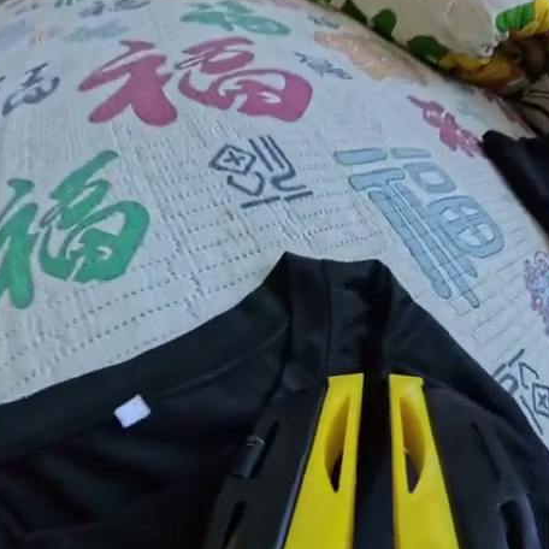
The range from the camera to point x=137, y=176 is 23 cm.
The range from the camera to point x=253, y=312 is 18 cm.
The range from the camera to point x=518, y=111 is 63 cm.
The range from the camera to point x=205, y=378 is 16 cm.
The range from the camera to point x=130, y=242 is 20 cm.
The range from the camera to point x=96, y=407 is 13 cm.
